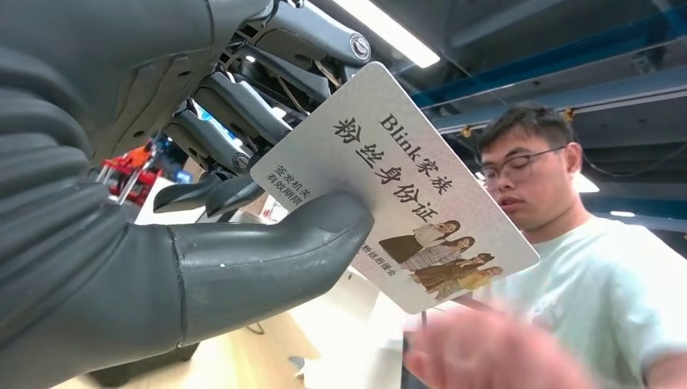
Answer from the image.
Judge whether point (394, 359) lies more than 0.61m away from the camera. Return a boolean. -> False
